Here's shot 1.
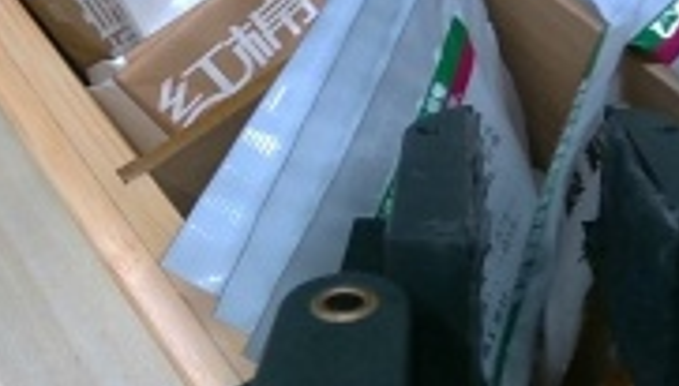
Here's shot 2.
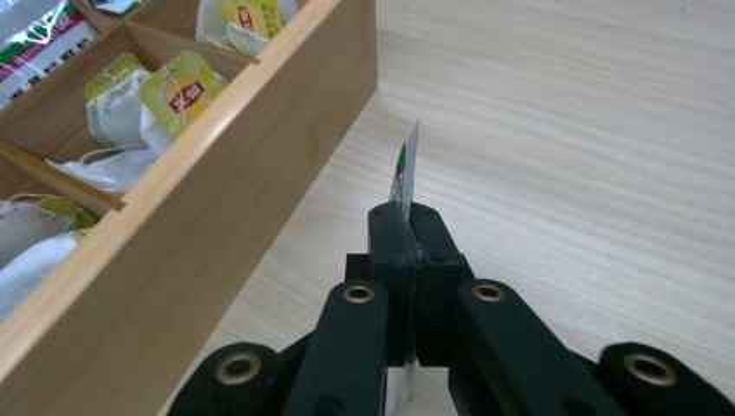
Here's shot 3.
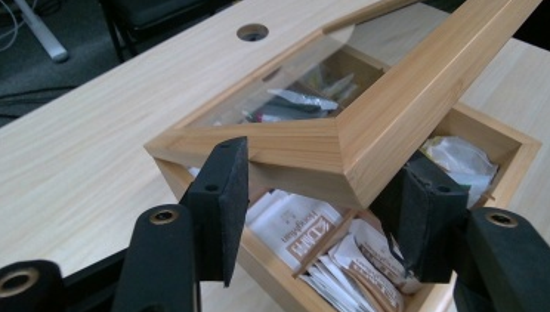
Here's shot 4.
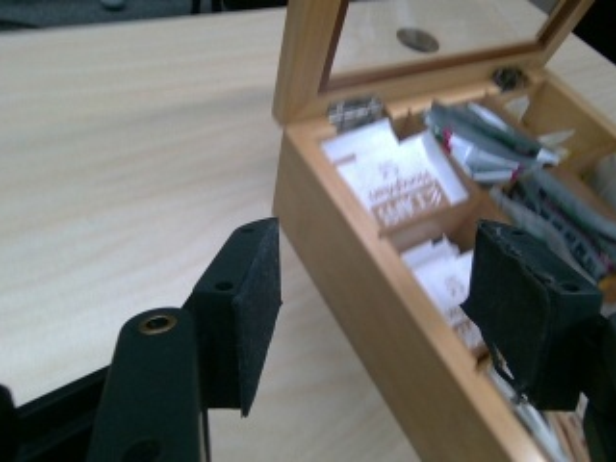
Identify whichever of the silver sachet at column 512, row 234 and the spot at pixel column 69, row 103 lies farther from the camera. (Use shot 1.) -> spot at pixel column 69, row 103
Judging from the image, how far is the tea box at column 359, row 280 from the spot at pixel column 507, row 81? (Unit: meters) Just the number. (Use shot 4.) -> 0.194
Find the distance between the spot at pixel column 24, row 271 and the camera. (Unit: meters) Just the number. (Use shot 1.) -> 0.212
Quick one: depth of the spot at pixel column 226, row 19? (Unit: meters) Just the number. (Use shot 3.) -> 0.520
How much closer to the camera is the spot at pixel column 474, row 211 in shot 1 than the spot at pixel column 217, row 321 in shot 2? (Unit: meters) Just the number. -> 0.088
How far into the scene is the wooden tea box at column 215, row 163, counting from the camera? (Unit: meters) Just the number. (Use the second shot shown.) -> 0.128
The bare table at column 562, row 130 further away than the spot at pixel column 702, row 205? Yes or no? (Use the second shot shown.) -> Yes.
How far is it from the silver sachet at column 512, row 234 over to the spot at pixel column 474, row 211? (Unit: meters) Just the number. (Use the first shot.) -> 0.031
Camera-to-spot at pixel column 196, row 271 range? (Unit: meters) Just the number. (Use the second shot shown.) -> 0.139
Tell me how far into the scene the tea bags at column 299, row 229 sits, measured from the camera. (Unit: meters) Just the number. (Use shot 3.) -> 0.247
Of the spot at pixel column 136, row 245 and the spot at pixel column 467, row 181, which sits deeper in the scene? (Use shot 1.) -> spot at pixel column 136, row 245
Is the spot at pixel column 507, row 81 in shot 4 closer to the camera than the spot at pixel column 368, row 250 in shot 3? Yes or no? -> No.
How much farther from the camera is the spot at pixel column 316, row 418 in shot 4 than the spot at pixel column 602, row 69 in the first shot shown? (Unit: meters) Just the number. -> 0.095
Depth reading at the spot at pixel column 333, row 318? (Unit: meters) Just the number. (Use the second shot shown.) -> 0.065
